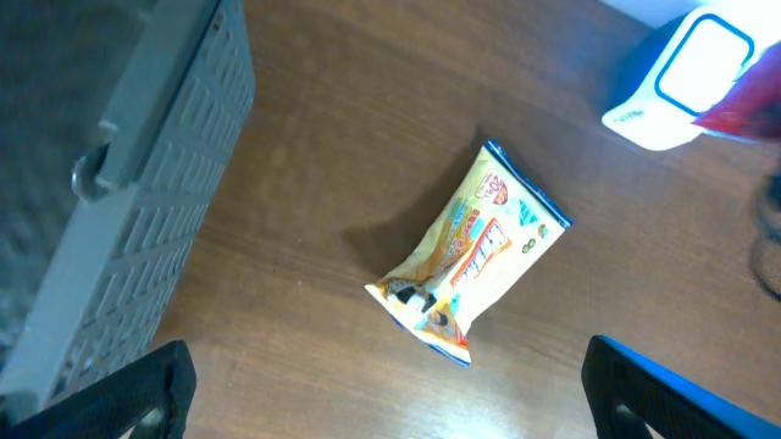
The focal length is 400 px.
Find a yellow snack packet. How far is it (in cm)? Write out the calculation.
Location: (470, 249)
Edges: (410, 332), (532, 185)
Apparent size = √((532 - 410)² + (332 - 185)²) = 191 px
Physical size ≈ 20.5 cm
Distance from the camera = focal length × physical size / apparent size = 400 × 20.5 / 191 = 42.9 cm
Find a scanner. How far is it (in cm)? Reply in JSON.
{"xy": [677, 79], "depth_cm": 40.6}
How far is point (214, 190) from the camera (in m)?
0.377
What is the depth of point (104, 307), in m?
0.205
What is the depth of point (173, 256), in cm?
31.9
